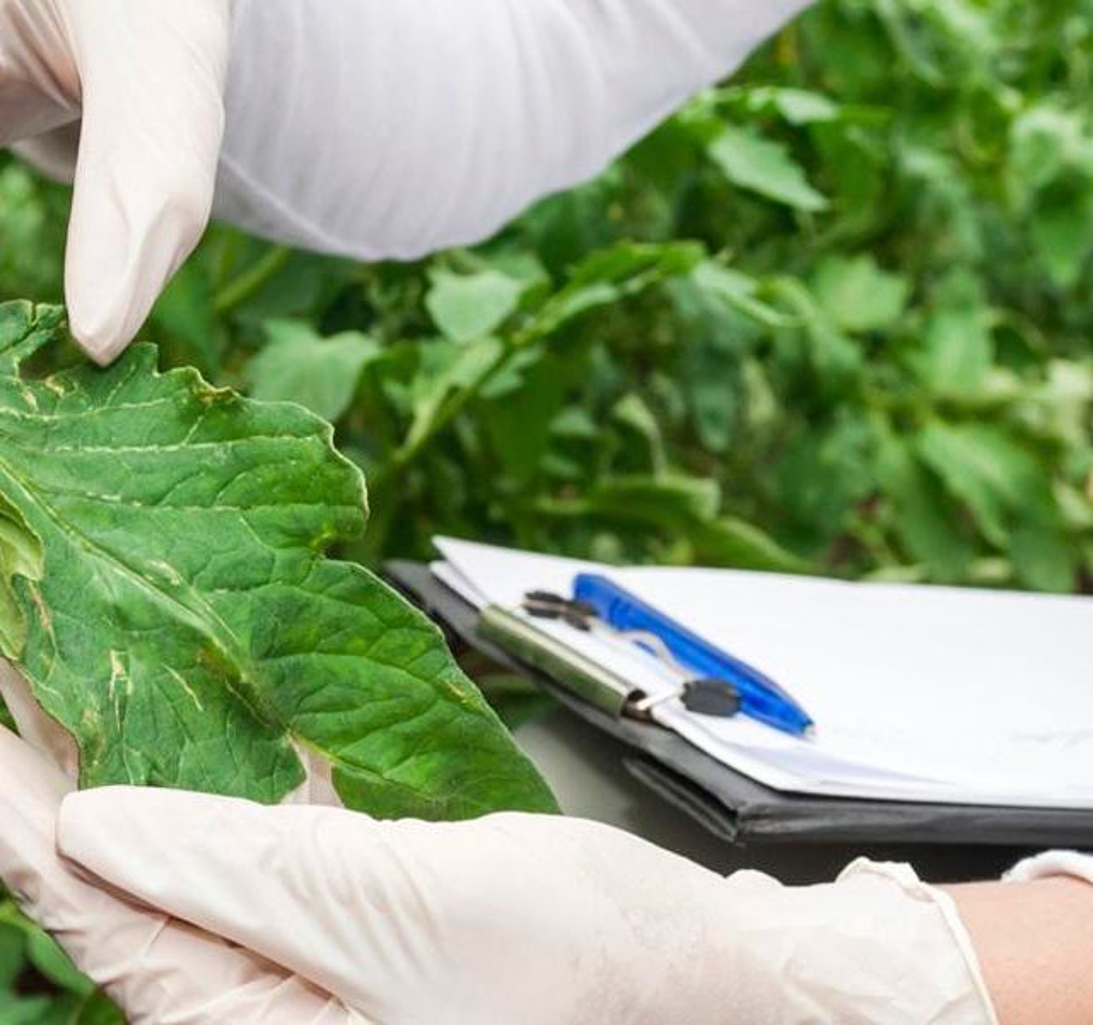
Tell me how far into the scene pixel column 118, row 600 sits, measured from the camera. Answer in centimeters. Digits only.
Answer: 91.2
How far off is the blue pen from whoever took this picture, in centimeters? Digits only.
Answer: 110.2
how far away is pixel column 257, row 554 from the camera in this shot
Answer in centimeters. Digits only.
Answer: 91.8
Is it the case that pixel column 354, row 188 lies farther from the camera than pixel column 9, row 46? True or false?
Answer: true
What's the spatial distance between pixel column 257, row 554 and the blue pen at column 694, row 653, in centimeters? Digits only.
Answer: 24.9
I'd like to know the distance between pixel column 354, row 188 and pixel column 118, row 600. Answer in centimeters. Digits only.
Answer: 42.4
